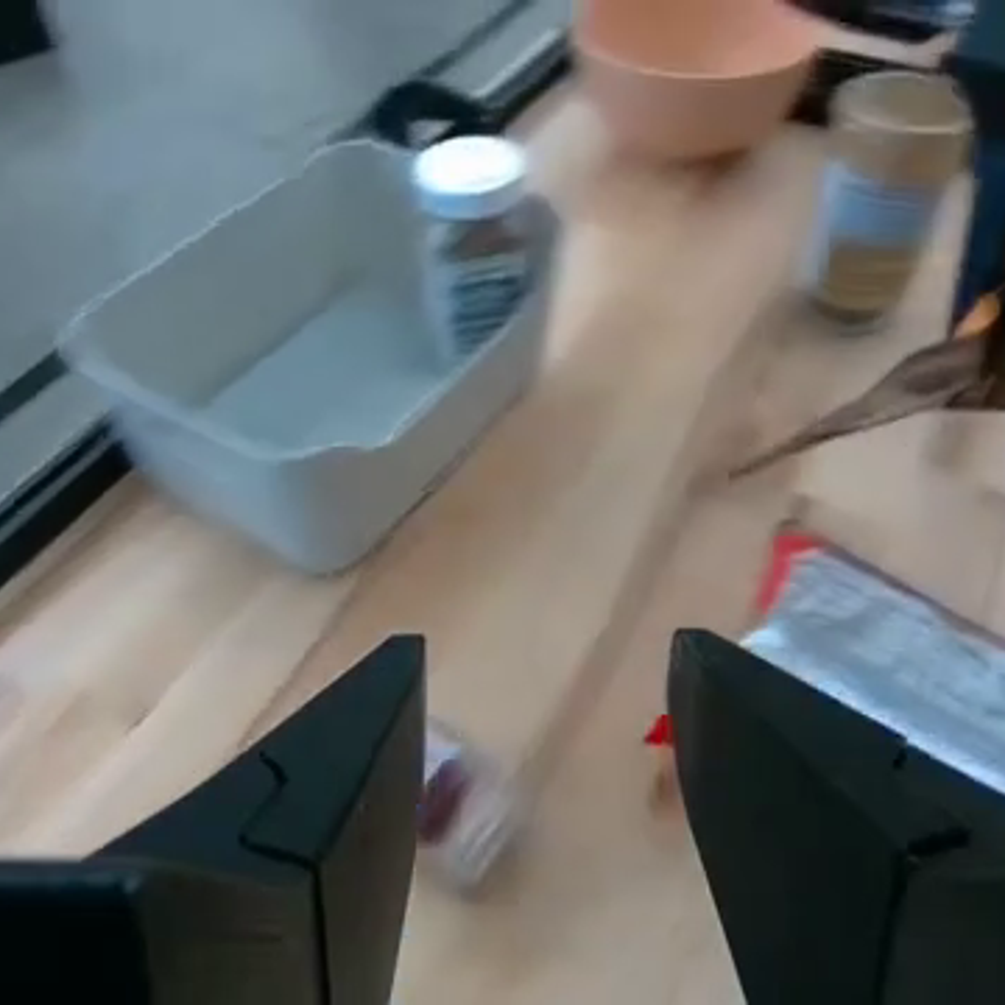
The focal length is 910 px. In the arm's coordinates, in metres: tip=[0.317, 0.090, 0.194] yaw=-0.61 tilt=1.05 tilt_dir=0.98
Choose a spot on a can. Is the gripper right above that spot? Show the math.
Can: at (880, 194)
Spot straight below the gripper: below the picture
Offset right in the picture ~ 0.171 m
Offset up in the picture ~ 0.317 m
Picture right, in the arm's axes = (cos(yaw), sin(yaw)) = (cos(-0.61), sin(-0.61)) = (0.820, -0.573)
Picture up, in the arm's axes = (-sin(yaw), cos(yaw)) = (0.573, 0.820)
Move = offset right * picture right + offset up * picture up = 0.171 * (0.820, -0.573) + 0.317 * (0.573, 0.820) = (0.322, 0.162) m
New position = tip + move = (0.317, 0.090) + (0.322, 0.162) = (0.639, 0.252) m
Distance to move = sqrt(0.322**2 + 0.162**2) = 0.360 m
Lined up (within 0.02 m)? 0.360 >= 0.02, so no
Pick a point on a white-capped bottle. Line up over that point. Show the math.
White-capped bottle: at (475, 238)
Spot straight below the gripper: below the picture
Offset right in the picture ~ -0.012 m
Offset up in the picture ~ 0.279 m
Picture right, in the arm's axes = (cos(yaw), sin(yaw)) = (cos(-0.61), sin(-0.61)) = (0.820, -0.573)
Picture up, in the arm's axes = (-sin(yaw), cos(yaw)) = (0.573, 0.820)
Move = offset right * picture right + offset up * picture up = -0.012 * (0.820, -0.573) + 0.279 * (0.573, 0.820) = (0.150, 0.236) m
New position = tip + move = (0.317, 0.090) + (0.150, 0.236) = (0.467, 0.326) m
Distance to move = sqrt(0.150**2 + 0.236**2) = 0.280 m
Already lined up (within 0.02 m)? 0.280 >= 0.02, so no
